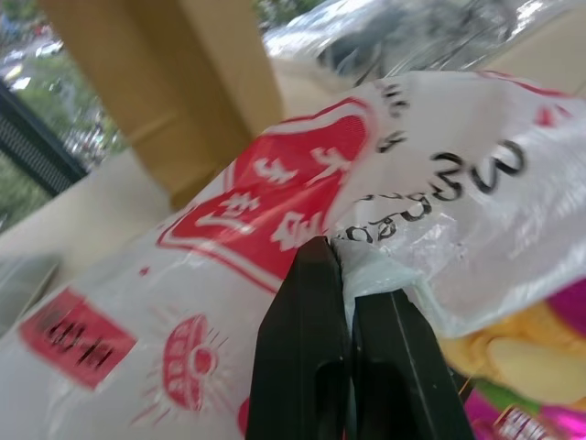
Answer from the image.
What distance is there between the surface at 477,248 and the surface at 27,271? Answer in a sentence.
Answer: As the crow flies, the surface at 477,248 to the surface at 27,271 is 0.38 m.
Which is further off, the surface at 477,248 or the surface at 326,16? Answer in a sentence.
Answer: Comparing the surface at 326,16 and the surface at 477,248, the more distant object is the surface at 326,16.
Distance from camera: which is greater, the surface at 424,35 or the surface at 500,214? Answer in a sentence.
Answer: As for the surface at 424,35 and the surface at 500,214, the farther away is the surface at 424,35.
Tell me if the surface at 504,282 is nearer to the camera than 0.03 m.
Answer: no
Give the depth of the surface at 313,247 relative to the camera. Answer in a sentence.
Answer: In camera coordinates, the surface at 313,247 has a depth of 0.08 m.
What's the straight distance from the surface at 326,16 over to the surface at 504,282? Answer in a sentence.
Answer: A straight line from the surface at 326,16 to the surface at 504,282 would be 0.47 m long.
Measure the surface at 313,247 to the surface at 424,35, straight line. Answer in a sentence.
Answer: The 3D distance between the surface at 313,247 and the surface at 424,35 comes to 0.37 m.
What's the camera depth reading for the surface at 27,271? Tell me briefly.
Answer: The surface at 27,271 is at a depth of 0.33 m.
